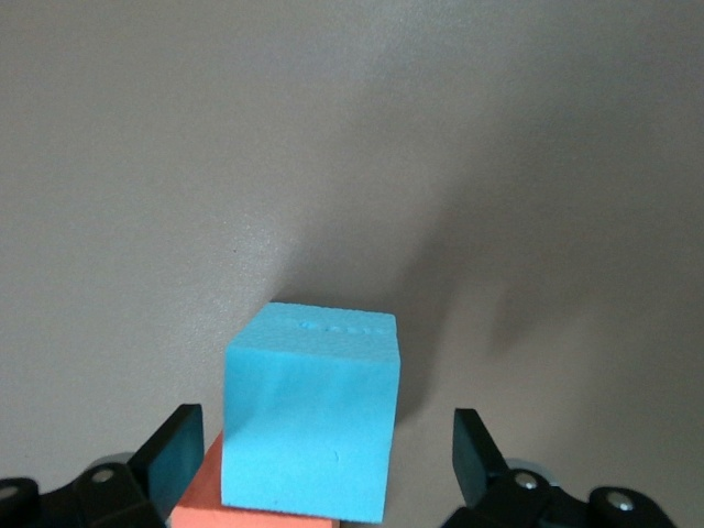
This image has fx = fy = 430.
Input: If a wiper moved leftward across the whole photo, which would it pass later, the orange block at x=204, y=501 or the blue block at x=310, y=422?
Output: the orange block
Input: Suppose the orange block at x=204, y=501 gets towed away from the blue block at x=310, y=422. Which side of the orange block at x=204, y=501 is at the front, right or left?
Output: left
